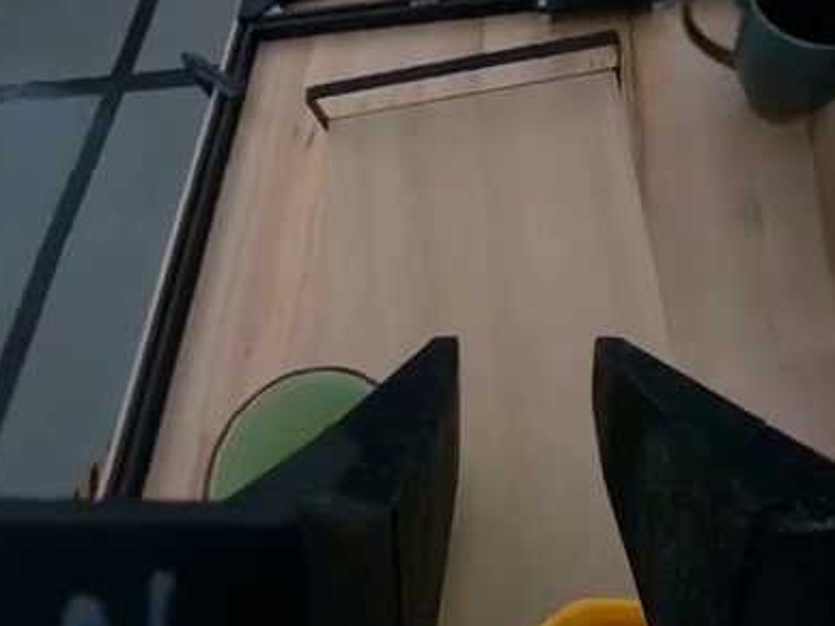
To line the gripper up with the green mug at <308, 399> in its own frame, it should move 78 mm left and 97 mm down.
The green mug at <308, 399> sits 195 mm from the gripper's fingertips.
